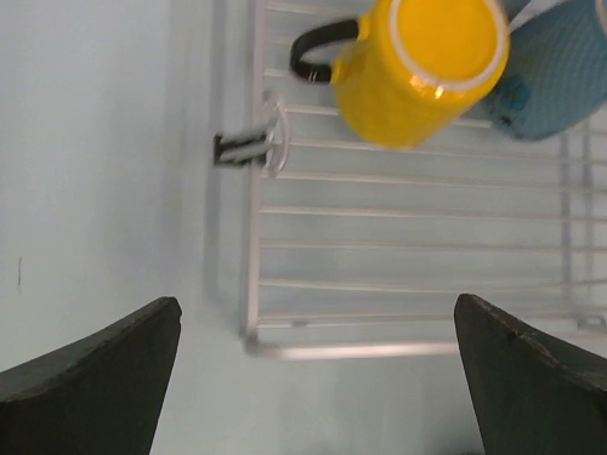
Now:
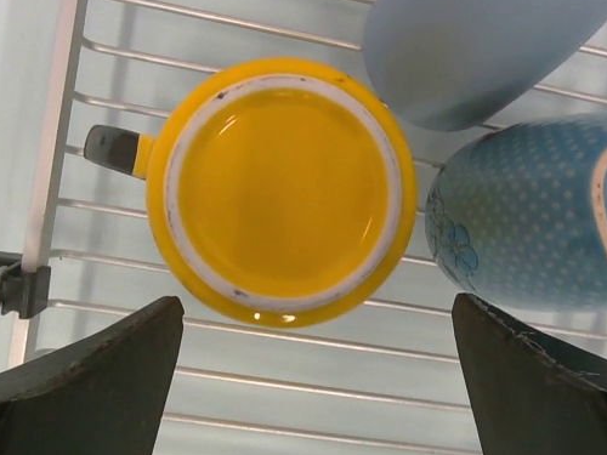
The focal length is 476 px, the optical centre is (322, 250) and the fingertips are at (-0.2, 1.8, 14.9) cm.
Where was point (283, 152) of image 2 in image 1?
[437, 17]
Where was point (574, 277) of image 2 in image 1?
[597, 68]
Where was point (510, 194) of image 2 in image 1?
[554, 40]
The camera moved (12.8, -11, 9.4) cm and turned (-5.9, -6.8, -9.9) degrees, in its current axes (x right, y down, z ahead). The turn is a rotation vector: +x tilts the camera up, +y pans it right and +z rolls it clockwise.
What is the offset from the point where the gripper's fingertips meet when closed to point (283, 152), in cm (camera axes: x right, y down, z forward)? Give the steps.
Match in image 1: (437, 17)
Lens distortion: small
Without the rotation = (437, 17) rotated by (5.9, 6.8, 9.9) degrees = (555, -28)
Disparity in x = 555 - 283 = 272 px
Pixels from centre = 555 - 322 = 233 px
Depth = (focal length * move right - pixels from centre * move ahead) / disparity = (476 * 12.8 - 233 * 9.4) / 272 = (6092.8 - 2190.2) / 272 = 3902.6 / 272 = 14.3 cm
Right of the camera = (x - centre x) * depth / focal length = (283 - 322) * 14.3 / 476 = -1.2 cm
Down from the camera = (y - centre y) * depth / focal length = (152 - 250) * 14.3 / 476 = -2.9 cm
Offset = (right, down, depth) - fingertips = (-1.2, -2.9, 14.3) - (-0.2, 1.8, 14.9) = (-1.0, -4.7, -0.6) cm
If I closed now, would that point be between the fingertips? no
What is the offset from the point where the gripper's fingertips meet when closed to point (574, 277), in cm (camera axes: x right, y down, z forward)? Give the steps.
Match in image 1: (597, 68)
Lens distortion: small
Without the rotation = (597, 68) rotated by (5.9, 6.8, 9.9) degrees = (729, 54)
Disparity in y = 54 - 277 = -223 px
Pixels from centre = 54 - 250 = -196 px
Depth = (focal length * move down - pixels from centre * move ahead) / disparity = (476 * (-11) - (-196) * 9.4) / (-223) = (-5236 - (-1842.4)) / (-223) = -3393.6 / (-223) = 15.2 cm
Right of the camera = (x - centre x) * depth / focal length = (574 - 322) * 15.2 / 476 = 8.0 cm
Down from the camera = (y - centre y) * depth / focal length = (277 - 250) * 15.2 / 476 = 0.9 cm
Offset = (right, down, depth) - fingertips = (8.0, 0.9, 15.2) - (-0.2, 1.8, 14.9) = (8.2, -0.9, 0.3) cm
If I closed now, would that point be between the fingertips? no
